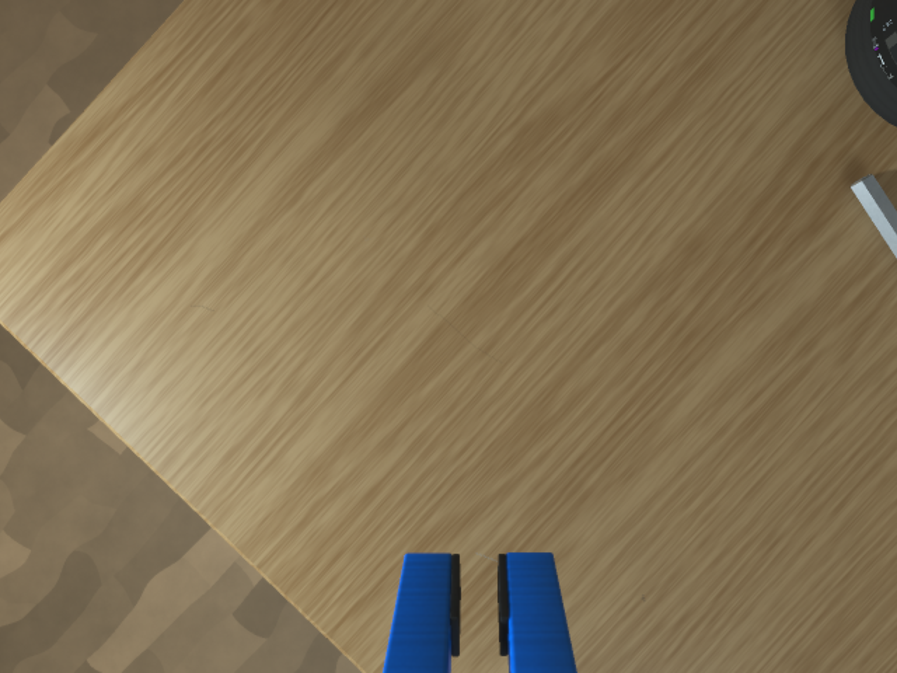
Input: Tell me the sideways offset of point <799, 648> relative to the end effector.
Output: Right by 105 mm
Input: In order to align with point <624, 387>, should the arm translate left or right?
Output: Right
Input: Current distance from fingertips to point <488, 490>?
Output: About 79 mm
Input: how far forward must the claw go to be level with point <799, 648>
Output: About 35 mm
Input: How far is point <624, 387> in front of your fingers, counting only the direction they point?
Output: About 84 mm
